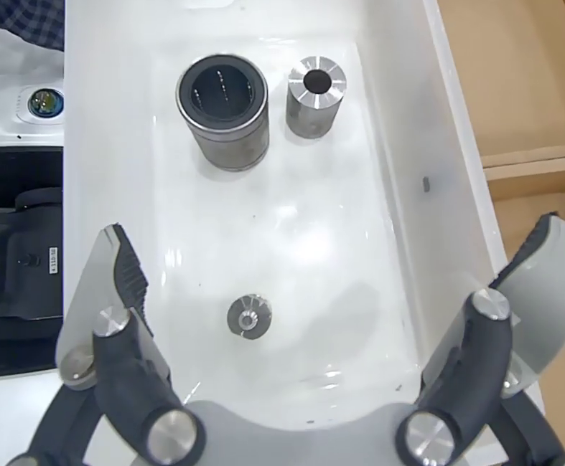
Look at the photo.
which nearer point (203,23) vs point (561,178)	Point (561,178)
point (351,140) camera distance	258 mm
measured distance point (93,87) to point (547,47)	361 mm
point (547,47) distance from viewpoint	268 mm
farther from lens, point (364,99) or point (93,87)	Point (364,99)
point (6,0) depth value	443 mm
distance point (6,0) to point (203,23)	399 mm
